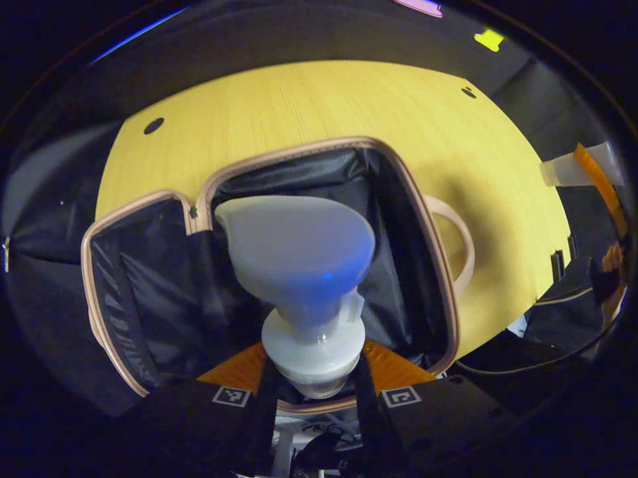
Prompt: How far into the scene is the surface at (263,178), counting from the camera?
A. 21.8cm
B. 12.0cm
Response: A. 21.8cm

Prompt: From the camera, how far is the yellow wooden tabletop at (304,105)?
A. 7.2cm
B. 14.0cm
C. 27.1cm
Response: C. 27.1cm

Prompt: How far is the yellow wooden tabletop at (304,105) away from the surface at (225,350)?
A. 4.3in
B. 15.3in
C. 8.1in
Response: B. 15.3in

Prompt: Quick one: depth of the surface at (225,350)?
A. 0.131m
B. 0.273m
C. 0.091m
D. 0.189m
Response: D. 0.189m

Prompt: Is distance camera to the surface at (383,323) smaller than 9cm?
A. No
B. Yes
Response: A. No

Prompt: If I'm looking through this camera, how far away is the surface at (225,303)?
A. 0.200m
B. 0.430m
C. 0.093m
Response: A. 0.200m

